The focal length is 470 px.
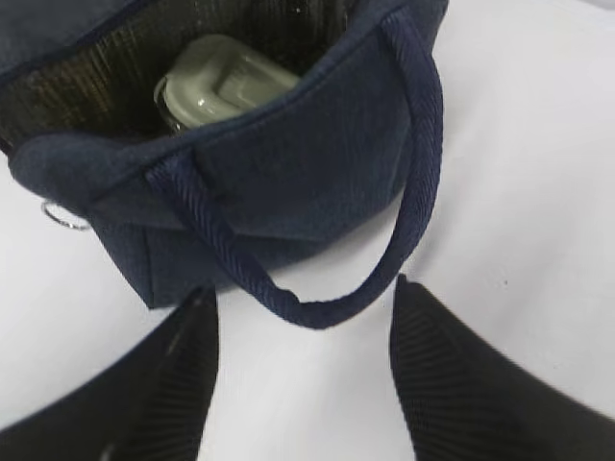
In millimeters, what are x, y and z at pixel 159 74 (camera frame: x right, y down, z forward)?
(-96, -89, 303)

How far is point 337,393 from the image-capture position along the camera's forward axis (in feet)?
0.918

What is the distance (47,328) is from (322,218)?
212mm

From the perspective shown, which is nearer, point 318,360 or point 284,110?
point 284,110

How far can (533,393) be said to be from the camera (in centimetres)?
7.2

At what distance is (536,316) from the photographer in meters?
0.295

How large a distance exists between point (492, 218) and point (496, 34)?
0.203 m

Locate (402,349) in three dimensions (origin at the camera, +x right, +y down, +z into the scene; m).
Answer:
(0.021, 0.031, 0.109)

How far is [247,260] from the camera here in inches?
7.10

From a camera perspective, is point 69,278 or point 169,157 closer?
point 169,157

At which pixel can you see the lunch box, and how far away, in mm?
(225, 82), 271 mm

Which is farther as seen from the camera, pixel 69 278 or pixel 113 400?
pixel 69 278

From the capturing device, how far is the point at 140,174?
167mm

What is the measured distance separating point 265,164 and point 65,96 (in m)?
0.159

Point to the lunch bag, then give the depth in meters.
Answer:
(288, 162), 0.191 meters

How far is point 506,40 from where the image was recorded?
432 millimetres

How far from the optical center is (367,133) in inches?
8.33

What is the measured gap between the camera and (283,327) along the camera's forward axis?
30.3 centimetres

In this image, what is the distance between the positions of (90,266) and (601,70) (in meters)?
0.438
